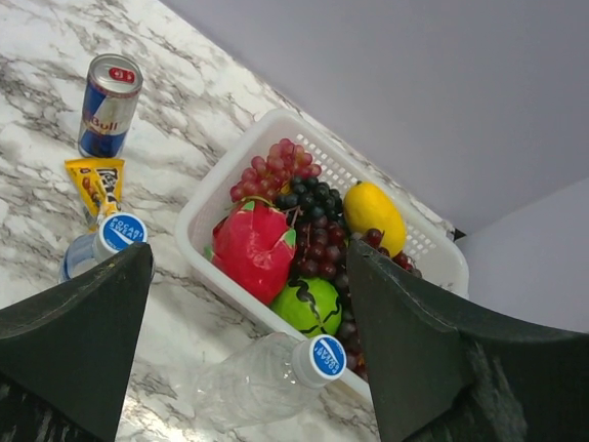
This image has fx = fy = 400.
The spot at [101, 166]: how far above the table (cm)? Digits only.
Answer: 1.8
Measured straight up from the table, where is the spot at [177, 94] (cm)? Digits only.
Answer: 0.0
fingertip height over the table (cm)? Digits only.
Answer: 31.9
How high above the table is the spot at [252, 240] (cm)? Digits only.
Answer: 9.3
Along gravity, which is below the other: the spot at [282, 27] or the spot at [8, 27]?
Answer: spot at [8, 27]
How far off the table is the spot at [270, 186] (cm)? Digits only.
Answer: 7.8
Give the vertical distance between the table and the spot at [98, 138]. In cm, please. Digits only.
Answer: 5.5
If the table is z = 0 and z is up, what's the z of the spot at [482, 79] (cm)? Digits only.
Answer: 22.7
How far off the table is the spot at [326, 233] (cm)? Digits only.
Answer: 8.0
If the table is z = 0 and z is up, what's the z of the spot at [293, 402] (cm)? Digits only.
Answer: 16.5
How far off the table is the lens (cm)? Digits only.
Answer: 44.5
